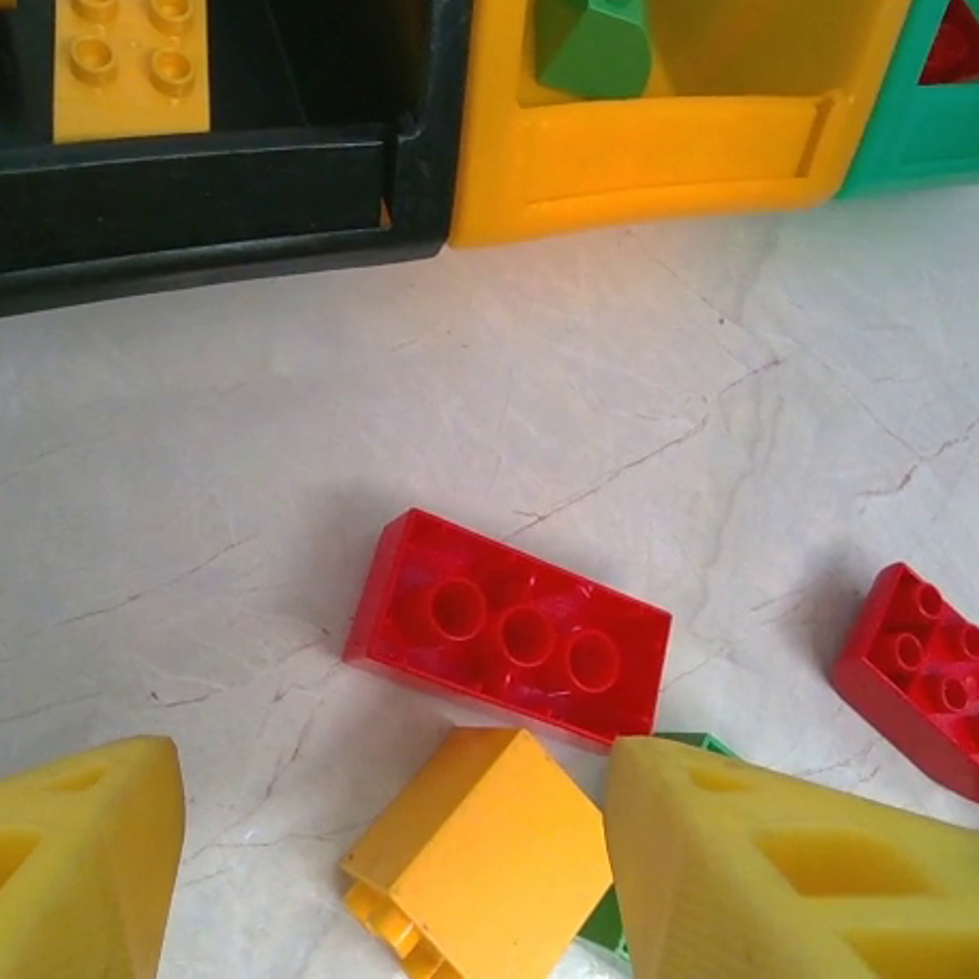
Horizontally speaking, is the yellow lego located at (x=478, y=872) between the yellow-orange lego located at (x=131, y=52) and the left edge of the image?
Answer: No.
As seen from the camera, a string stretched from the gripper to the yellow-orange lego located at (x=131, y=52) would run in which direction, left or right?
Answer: Left.
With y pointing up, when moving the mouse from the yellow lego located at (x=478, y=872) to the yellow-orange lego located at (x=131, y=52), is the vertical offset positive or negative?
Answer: Positive.
